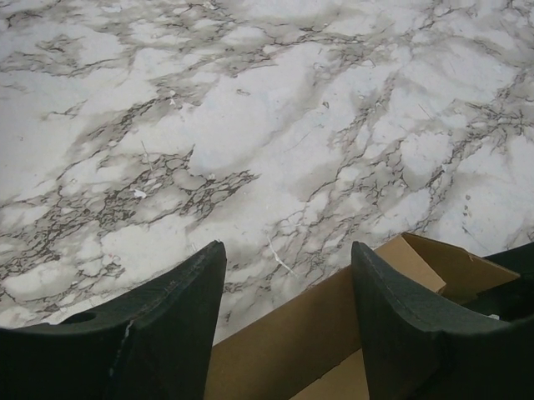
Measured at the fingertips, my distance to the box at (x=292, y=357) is 43 mm.
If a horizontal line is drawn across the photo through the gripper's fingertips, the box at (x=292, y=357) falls below it.
